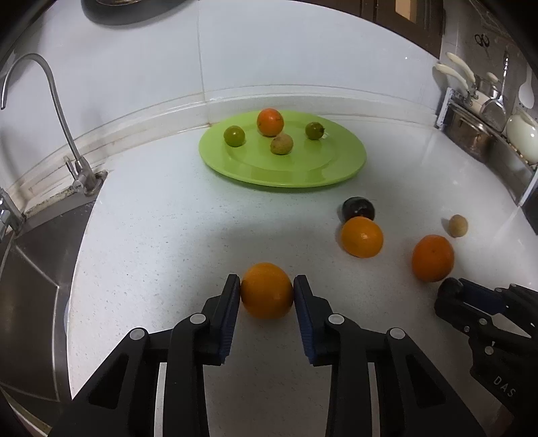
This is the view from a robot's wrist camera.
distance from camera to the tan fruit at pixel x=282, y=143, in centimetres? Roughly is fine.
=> 23 centimetres
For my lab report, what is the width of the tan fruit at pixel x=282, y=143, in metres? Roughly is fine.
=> 0.03 metres
